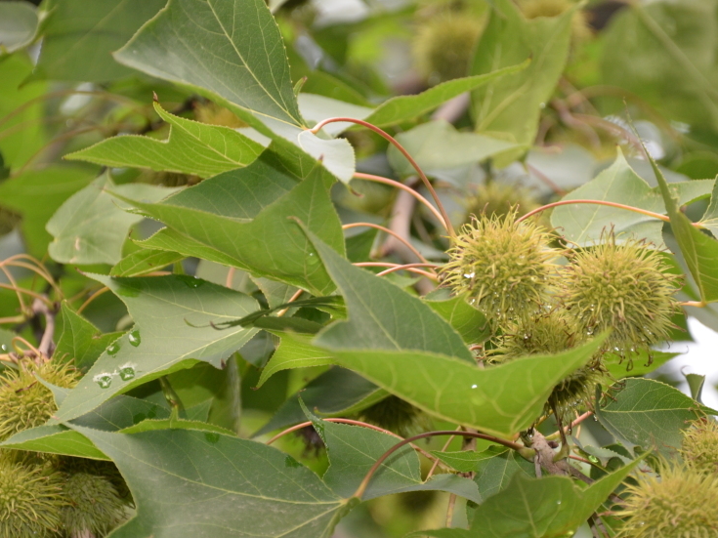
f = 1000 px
The estimated depth of the green leaf near (206, 515) from the camera is twenty-three centimetres.
Of the two, pixel (73, 250) and pixel (236, 503), the one nearest the camera is pixel (236, 503).
The camera sees the leaf stem near (426, 435) at a depth of twenty-four centimetres.
Of pixel (640, 402) and the spiky seed pod near (688, 530), the lower depth value goes to the spiky seed pod near (688, 530).
